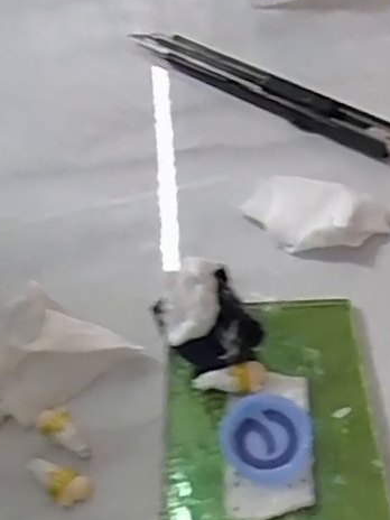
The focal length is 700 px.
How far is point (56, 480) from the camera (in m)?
0.208
